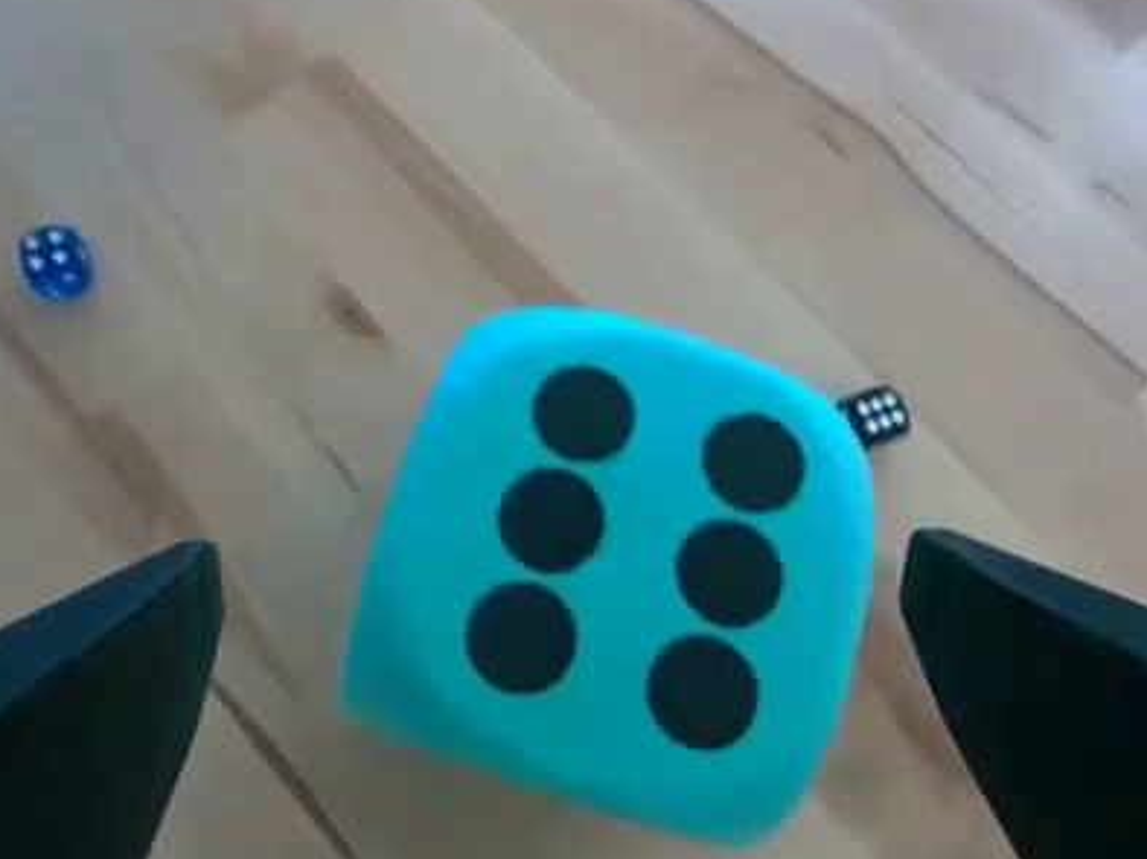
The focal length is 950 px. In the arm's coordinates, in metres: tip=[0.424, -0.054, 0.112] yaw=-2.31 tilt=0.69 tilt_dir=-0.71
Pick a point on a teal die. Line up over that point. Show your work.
Teal die: pixel (609, 572)
Spot straight below the gripper: (570, 632)
Offset right in the picture: about 0.007 m
Offset up in the picture: about 0.009 m
Picture right, in the arm's axes = (cos(yaw), sin(yaw)) = (cos(-2.31), sin(-2.31)) = (-0.674, -0.739)
Picture up, in the arm's axes = (-sin(yaw), cos(yaw)) = (0.739, -0.674)
Move = offset right * picture right + offset up * picture up = 0.007 * (-0.674, -0.739) + 0.009 * (0.739, -0.674) = (0.002, -0.011) m
Goal = tip + move = (0.424, -0.054) + (0.002, -0.011) = (0.426, -0.065) m
Length of the move = sqrt(0.002^2 + (-0.011)^2) = 0.011 m
Lined up already (within 0.02 m)? 0.011 < 0.02, so yes
